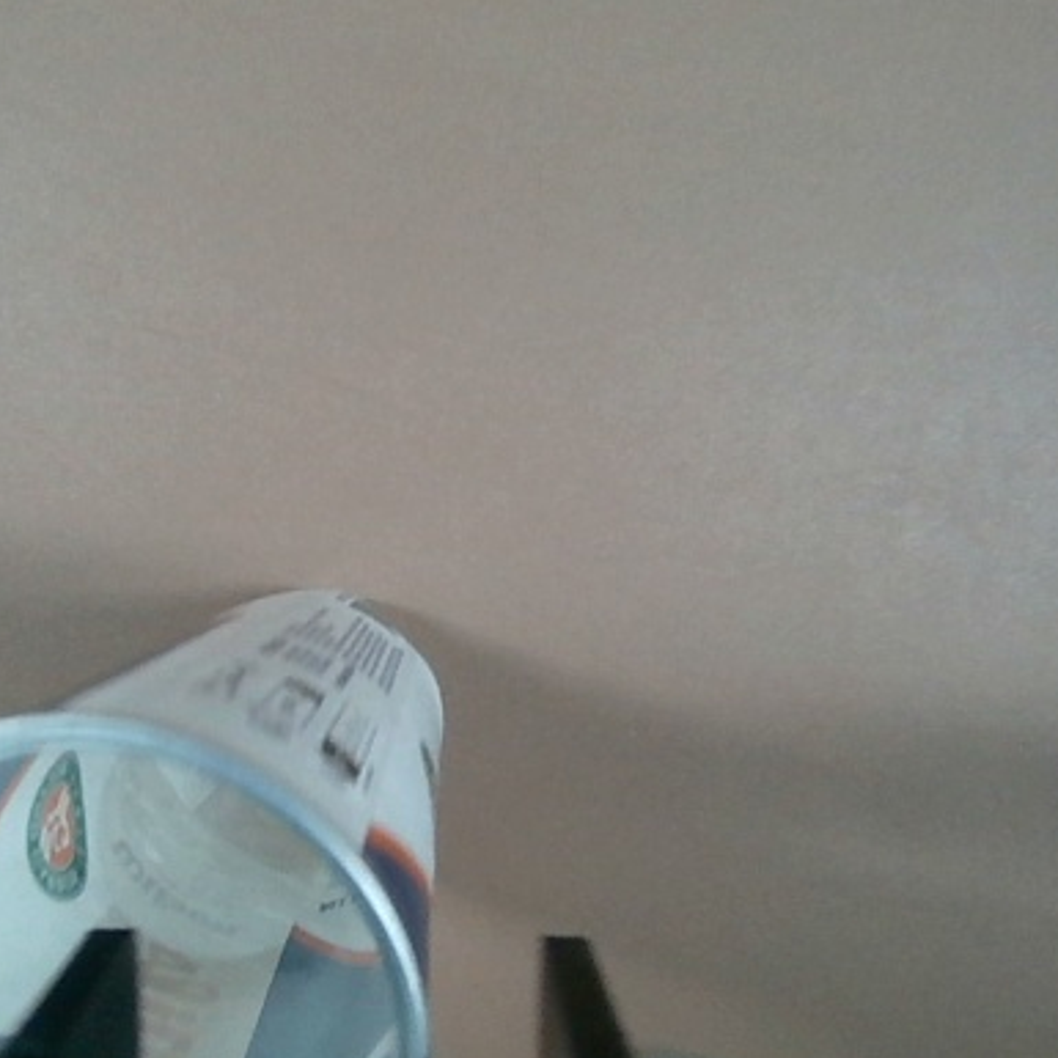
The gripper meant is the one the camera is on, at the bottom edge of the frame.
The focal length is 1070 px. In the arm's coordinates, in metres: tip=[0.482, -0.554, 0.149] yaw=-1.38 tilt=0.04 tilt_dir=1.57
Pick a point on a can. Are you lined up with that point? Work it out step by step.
Can: at (262, 779)
Where the gripper would land: (388, 788)
Gap right in the picture ~ -0.004 m
Gap up in the picture ~ 0.047 m
Picture right, in the arm's axes = (cos(yaw), sin(yaw)) = (cos(-1.38), sin(-1.38)) = (0.190, -0.982)
Picture up, in the arm's axes = (-sin(yaw), cos(yaw)) = (0.982, 0.190)
Move = gap right * picture right + gap up * picture up = -0.004 * (0.190, -0.982) + 0.047 * (0.982, 0.190) = (0.045, 0.013) m
Goal = tip + move = (0.482, -0.554) + (0.045, 0.013) = (0.527, -0.541) m
Length of the move = sqrt(0.045**2 + 0.013**2) = 0.047 m
Lined up (within 0.02 m)? 0.047 >= 0.02, so no
